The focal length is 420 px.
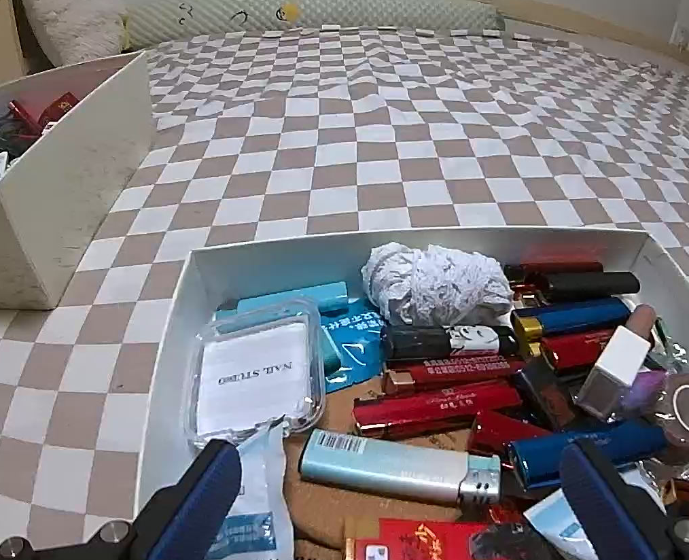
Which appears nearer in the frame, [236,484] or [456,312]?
[236,484]

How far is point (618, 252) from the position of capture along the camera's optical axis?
9.88 inches

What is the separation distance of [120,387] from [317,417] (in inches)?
5.23

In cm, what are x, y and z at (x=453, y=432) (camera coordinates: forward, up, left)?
(17.5, -6.9, -4.9)

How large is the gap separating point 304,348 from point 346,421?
0.128 feet

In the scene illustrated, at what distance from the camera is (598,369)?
162mm

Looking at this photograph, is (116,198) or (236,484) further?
(116,198)

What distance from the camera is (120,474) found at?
179mm

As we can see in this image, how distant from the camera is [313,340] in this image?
0.195 metres

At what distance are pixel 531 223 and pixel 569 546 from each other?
0.264m

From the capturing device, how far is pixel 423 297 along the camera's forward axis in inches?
8.50

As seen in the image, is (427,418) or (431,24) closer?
(427,418)

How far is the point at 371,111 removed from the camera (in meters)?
0.460

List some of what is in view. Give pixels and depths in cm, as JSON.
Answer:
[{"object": "white tray", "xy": [177, 339], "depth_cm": 19.9}, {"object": "pale blue lighter", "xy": [398, 468], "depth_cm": 14.8}]

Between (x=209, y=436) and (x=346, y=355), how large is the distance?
80mm

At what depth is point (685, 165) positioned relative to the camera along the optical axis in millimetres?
433

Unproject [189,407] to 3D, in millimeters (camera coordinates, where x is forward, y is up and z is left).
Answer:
(193, -61, 79)

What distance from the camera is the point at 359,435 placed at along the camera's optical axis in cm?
17.0
